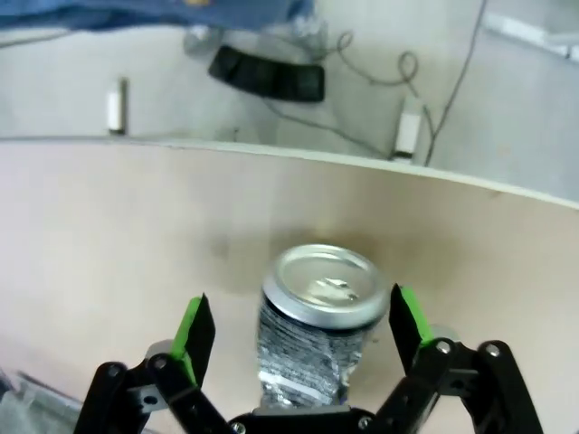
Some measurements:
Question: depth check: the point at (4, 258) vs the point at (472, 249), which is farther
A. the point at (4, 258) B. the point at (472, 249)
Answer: A.

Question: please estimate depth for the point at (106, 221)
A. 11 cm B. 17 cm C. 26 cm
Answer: B.

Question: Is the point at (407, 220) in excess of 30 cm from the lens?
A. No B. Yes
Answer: A.

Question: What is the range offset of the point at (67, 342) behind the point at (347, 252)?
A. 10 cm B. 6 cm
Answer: A.

